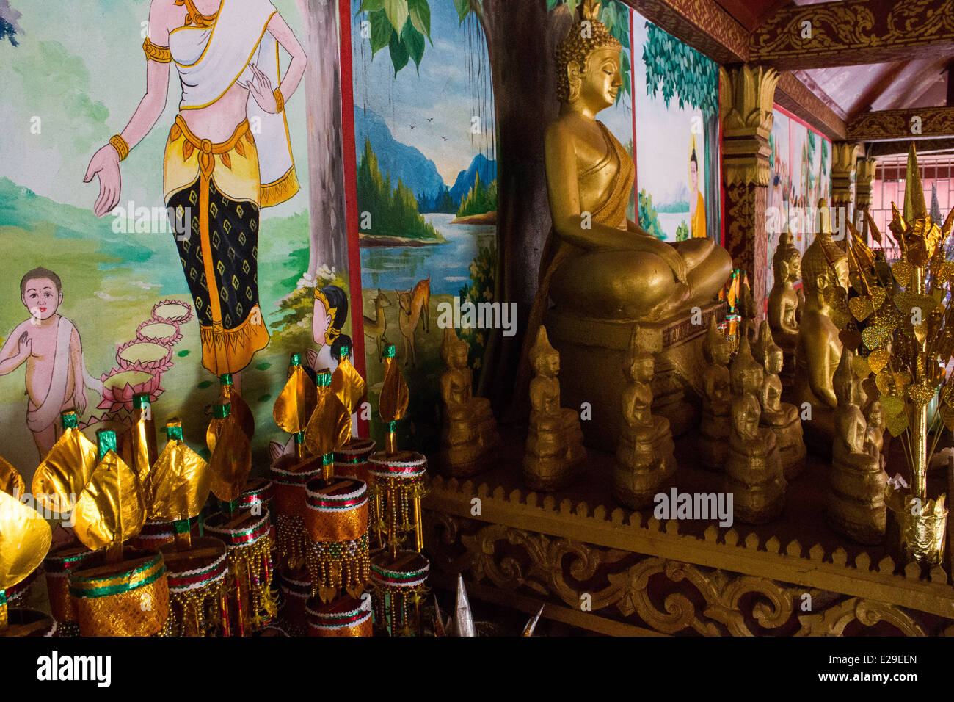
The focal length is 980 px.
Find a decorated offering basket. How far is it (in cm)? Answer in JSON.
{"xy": [246, 567], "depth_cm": 180.4}
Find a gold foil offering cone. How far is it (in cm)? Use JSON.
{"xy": [110, 501], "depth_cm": 154.1}
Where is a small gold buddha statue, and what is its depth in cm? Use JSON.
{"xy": [820, 333], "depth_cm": 252.7}
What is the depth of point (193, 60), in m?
1.93
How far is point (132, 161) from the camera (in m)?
1.84
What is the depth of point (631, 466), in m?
2.21
